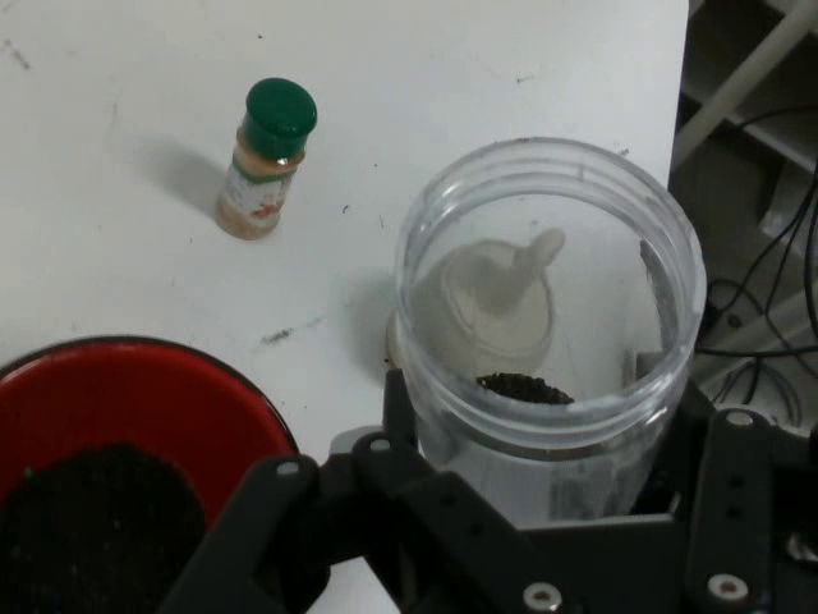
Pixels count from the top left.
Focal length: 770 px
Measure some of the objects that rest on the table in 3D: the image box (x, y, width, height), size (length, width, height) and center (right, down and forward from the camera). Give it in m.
1. spice bottle: [216, 78, 101, 161], [0.035, 0.034, 0.099], [-0.081, -0.075, 0.426] m

